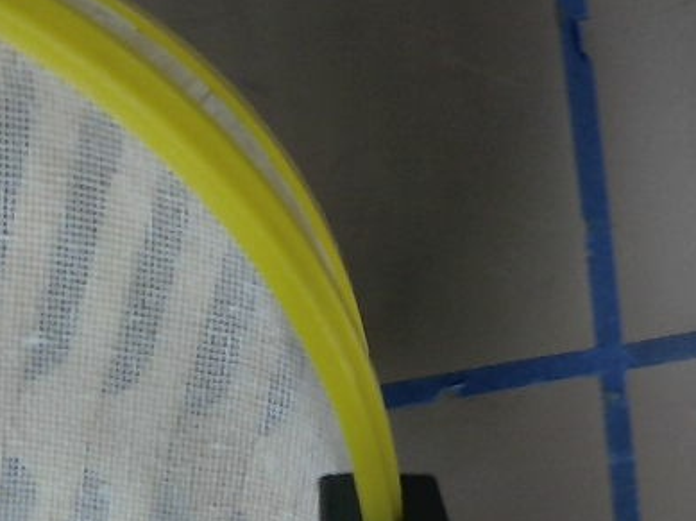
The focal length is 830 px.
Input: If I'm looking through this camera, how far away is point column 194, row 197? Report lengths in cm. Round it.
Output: It's roughly 15 centimetres from the lens.
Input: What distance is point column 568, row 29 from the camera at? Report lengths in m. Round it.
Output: Around 0.27 metres.
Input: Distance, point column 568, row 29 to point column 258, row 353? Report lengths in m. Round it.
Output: 0.17 metres
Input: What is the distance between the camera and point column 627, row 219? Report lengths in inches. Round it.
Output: Its depth is about 11 inches.
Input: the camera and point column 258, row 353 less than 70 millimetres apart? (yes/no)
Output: No.
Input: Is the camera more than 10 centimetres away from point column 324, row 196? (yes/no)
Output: Yes.
